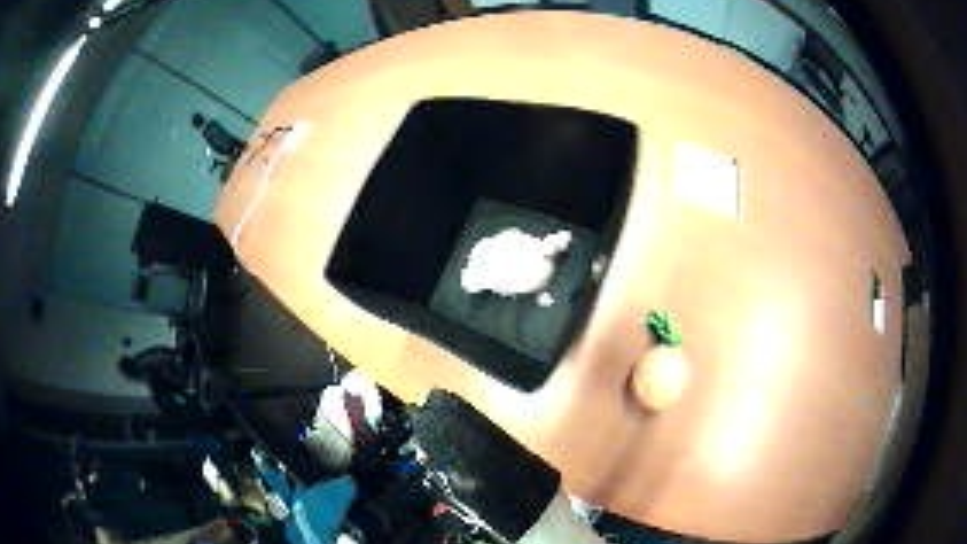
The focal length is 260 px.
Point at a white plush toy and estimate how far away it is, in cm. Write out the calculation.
Position in the image: (507, 263)
Edges: (469, 252), (554, 268)
Size in pixels = sqrt((554 - 469)^2 + (268 - 252)^2) = 86 px
Actual size ≈ 14.8 cm
Distance = focal length * actual size / size in pixels = 260 * 14.8 / 86 = 44.7 cm
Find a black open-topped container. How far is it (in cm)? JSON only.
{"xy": [469, 170], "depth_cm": 44.8}
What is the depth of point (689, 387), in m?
0.339
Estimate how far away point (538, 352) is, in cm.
44.9
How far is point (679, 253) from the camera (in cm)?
38.2
